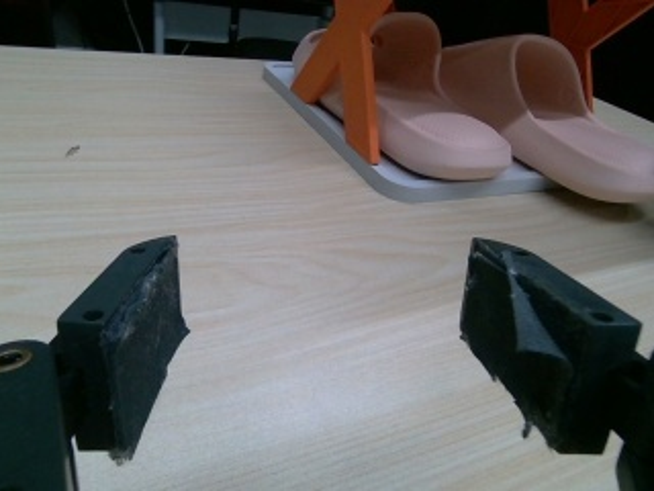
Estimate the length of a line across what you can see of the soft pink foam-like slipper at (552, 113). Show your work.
True span ~ 17.5 cm
Edge pixels: (474, 44), (650, 200)
Span in pixels = sqrt((650 - 474)**2 + (200 - 44)**2) = 235 px
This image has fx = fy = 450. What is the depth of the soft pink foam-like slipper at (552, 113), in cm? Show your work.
Distance = focal length * true span / span in pixels = 450 * 17.5 / 235 = 33.5 cm
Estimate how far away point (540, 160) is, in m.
0.34
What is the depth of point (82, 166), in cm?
27.1
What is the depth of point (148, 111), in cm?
35.0
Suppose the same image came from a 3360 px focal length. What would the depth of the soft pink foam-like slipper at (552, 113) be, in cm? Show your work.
Distance = focal length * true span / span in pixels = 3360 * 17.5 / 235 = 250.2 cm
